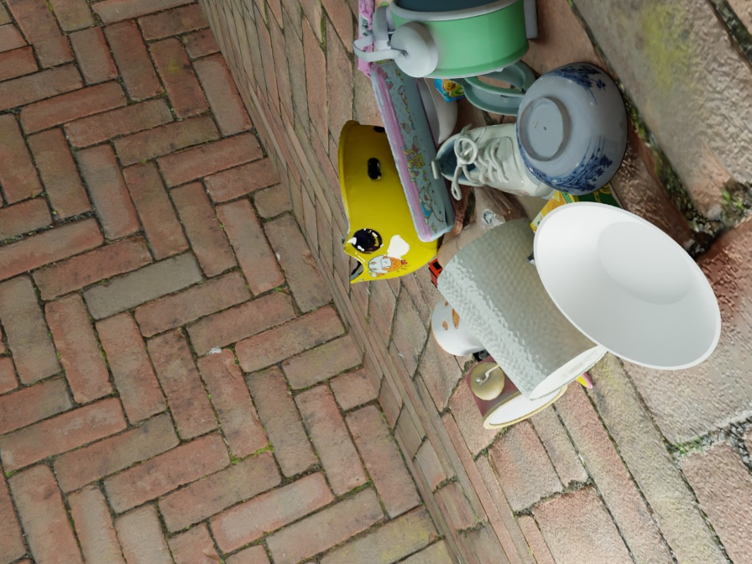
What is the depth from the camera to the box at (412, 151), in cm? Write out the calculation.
Edge pixels: (387, 61), (440, 236)
Real size parallel to the image plane ≈ 22.4 cm
Size in the image = sqrt((440 - 387)^2 + (236 - 61)^2) = 183 px
Focal length ≈ 770 px
Depth = focal length * real size / size in the image = 770 * 22.4 / 183 = 94.3 cm
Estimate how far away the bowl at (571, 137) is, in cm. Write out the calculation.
Edge pixels: (571, 62), (571, 194)
Real size parallel to the image plane ≈ 11.1 cm
Size in the image = 194 - 62 = 132 px
Depth = focal length * real size / size in the image = 770 * 11.1 / 132 = 64.8 cm
